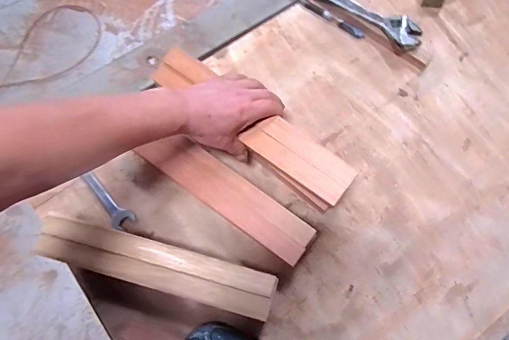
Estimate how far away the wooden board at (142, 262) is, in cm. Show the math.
Opposite edges: (40, 231), (271, 300)
True span ≈ 32.9 cm
Span in pixels = √((271 − 40)² + (300 − 231)²) = 241 px
Focal length ≈ 370 px
Distance = focal length × true span / span in pixels = 370 × 32.9 / 241 = 50.5 cm
